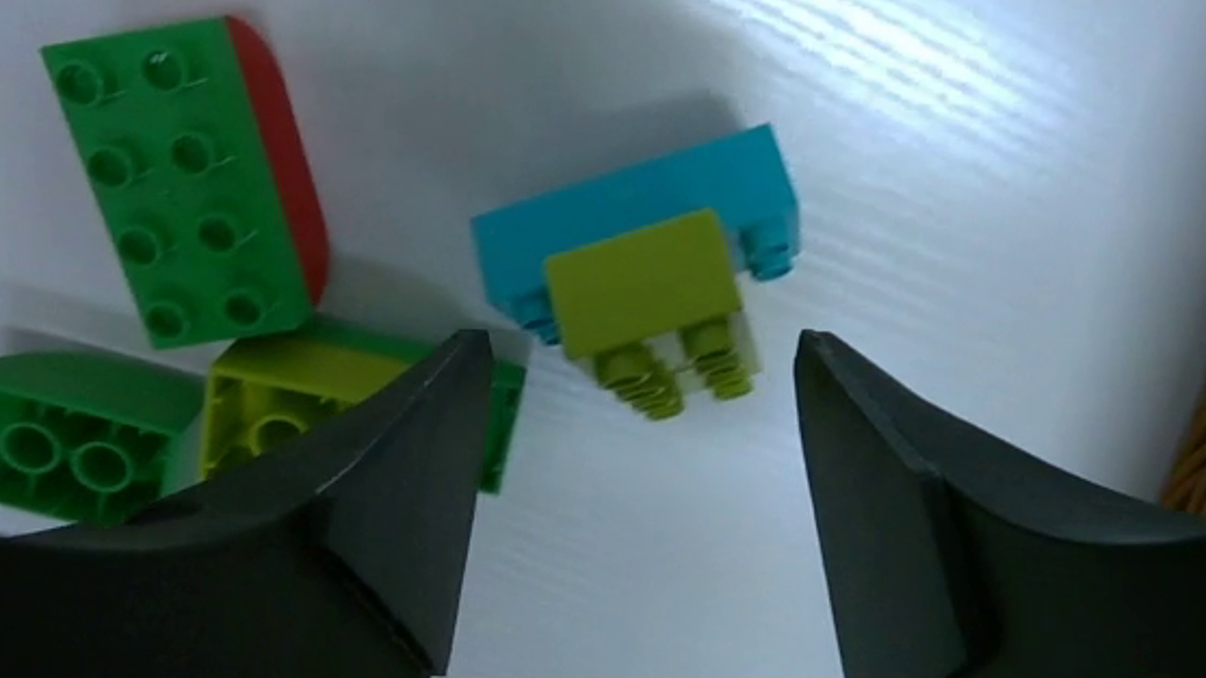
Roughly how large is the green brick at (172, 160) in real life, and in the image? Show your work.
Actual span ≈ 6.1 cm
Endpoints: (132, 33), (229, 336)
Apparent span = √((229 − 132)² + (336 − 33)²) = 318 px
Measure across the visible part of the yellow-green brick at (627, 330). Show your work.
Actual span ≈ 3.1 cm
Endpoints: (564, 350), (740, 297)
Apparent span = √((740 − 564)² + (350 − 297)²) = 184 px
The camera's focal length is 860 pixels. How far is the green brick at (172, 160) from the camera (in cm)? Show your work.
Depth = focal length × actual span / apparent span = 860 × 6.1 / 318 = 16.5 cm
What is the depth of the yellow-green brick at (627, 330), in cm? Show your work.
Depth = focal length × actual span / apparent span = 860 × 3.1 / 184 = 14.5 cm
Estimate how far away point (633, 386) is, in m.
0.15
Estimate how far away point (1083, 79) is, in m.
0.19
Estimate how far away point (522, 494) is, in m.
0.22
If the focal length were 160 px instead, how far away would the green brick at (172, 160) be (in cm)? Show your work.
Depth = focal length × actual span / apparent span = 160 × 6.1 / 318 = 3.1 cm
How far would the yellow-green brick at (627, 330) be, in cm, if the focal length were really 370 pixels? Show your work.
Depth = focal length × actual span / apparent span = 370 × 3.1 / 184 = 6.2 cm
